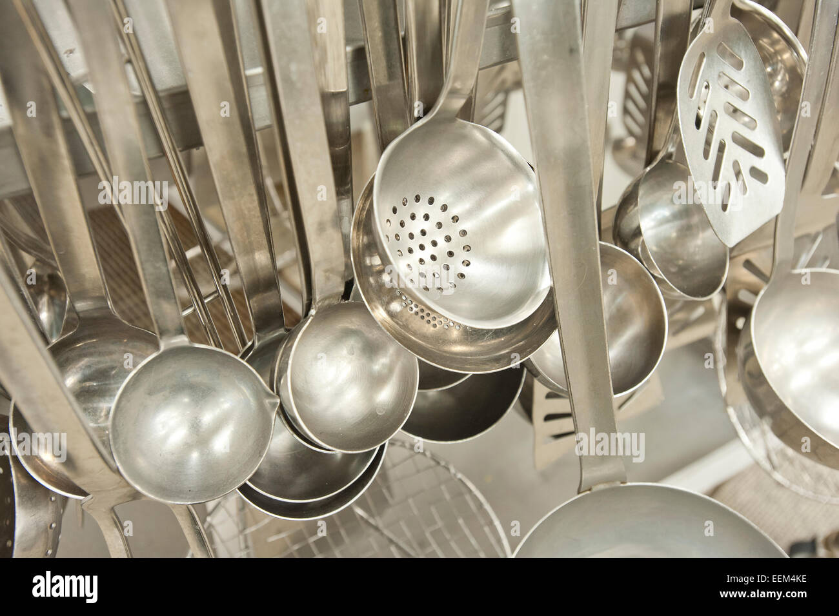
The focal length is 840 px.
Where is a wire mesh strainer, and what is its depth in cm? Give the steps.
Position in the image: (375, 518)
Edges: (209, 533), (488, 508)
Apparent size = √((488 - 209)² + (533 - 508)²) = 280 px
True size ≈ 19.5 cm
Depth = focal length · true size / apparent size = 840 · 19.5 / 280 = 58.5 cm
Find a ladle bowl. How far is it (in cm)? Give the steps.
Position in the image: (645, 526)
Edges: (534, 526), (774, 542)
Apparent size = √((774 - 534)² + (542 - 526)²) = 241 px
True size ≈ 12.1 cm
Depth = focal length · true size / apparent size = 840 · 12.1 / 241 = 42.2 cm
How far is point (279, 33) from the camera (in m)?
0.33
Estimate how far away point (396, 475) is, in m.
0.61
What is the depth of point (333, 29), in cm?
34.8
